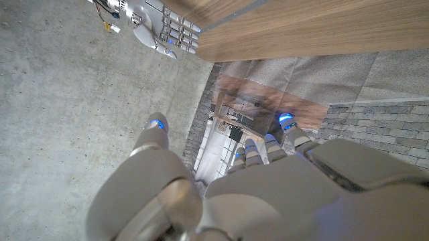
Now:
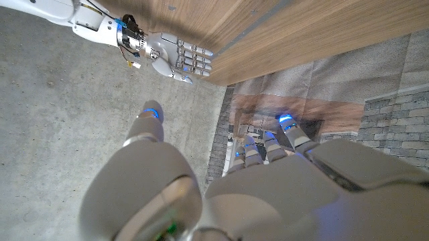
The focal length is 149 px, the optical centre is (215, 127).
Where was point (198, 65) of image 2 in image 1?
[185, 40]
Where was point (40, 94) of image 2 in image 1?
out of view
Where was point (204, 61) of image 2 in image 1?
[191, 36]
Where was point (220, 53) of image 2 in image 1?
[210, 29]
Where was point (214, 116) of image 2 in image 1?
[197, 91]
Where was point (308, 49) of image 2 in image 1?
[294, 45]
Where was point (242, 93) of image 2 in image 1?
[228, 74]
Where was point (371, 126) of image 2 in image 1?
[329, 127]
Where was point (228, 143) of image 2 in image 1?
[208, 121]
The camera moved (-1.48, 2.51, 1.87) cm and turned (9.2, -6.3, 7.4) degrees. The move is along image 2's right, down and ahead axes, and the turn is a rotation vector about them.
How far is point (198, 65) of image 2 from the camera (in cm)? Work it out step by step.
Same point in image 1: (185, 40)
Lens distortion: small, but non-square pixels can throw off triangulation
Depth by eye ≈ 49.8 cm
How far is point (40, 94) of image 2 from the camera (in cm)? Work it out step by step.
Same point in image 1: out of view, so can't triangulate
Depth by eye ≈ 65.7 cm
